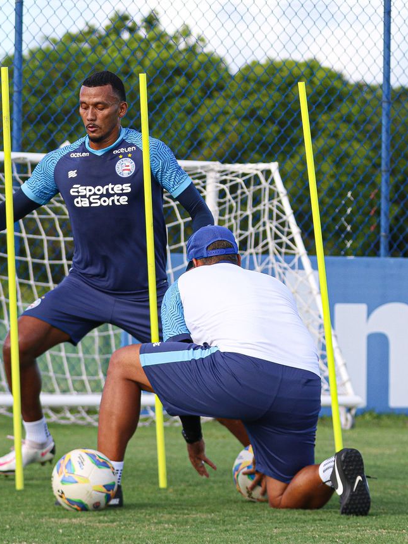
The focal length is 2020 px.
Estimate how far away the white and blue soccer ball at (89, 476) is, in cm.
833.6
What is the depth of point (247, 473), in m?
9.016
